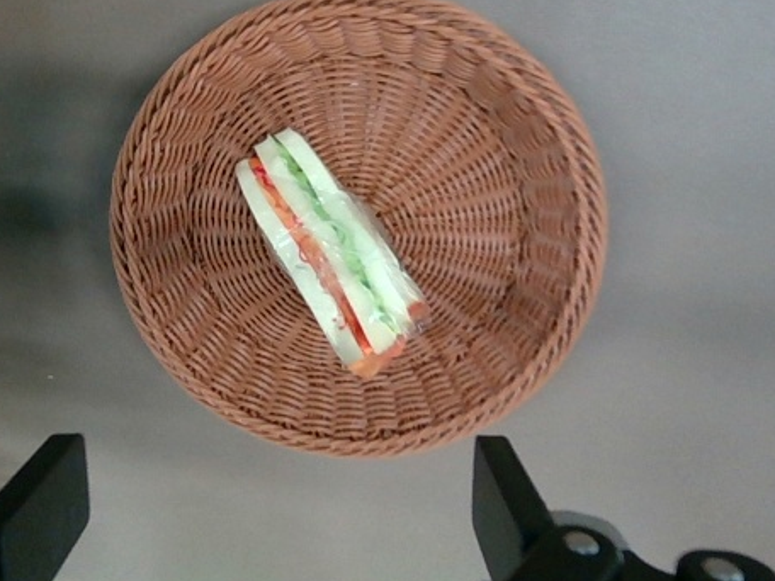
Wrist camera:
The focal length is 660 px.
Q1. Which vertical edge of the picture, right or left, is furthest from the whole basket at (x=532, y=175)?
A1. left

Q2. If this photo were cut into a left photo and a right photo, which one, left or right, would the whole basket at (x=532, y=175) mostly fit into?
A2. right

